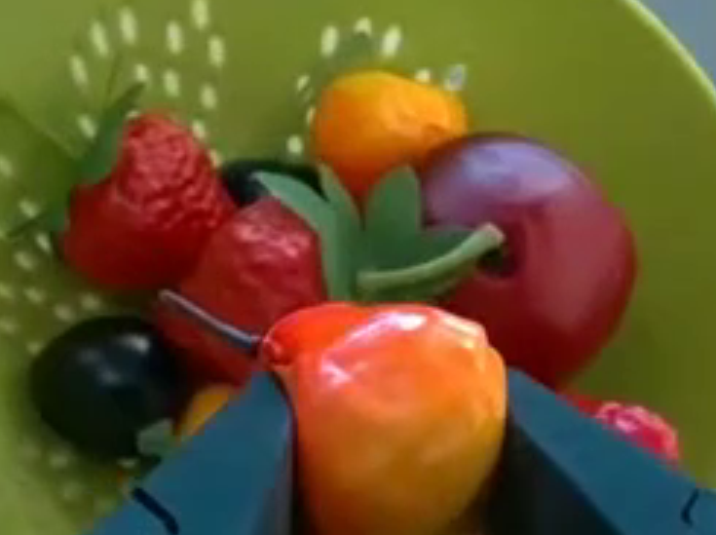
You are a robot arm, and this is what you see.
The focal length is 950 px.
If you measured the red strawberry at x=150, y=209 with a tape, what would you get along its longest side? Use centimeters. Roughly is fine. Leave out the unit. -> 3
Estimate how far the red strawberry at x=150, y=209 lies from the orange fruit at x=390, y=118 in the physical scene. Use centimeters. Roughly is fine. Leave out the unit. -> 5
In this image, is the orange fruit at x=390, y=118 narrower than 5.6cm? -> Yes.
In the real world, how wide is the red strawberry at x=150, y=209? Use centimeters. Roughly is fine. Leave out the unit. -> 2
the depth at the orange fruit at x=390, y=118? Use centimeters. Roughly is fine. Leave out the unit. -> 18
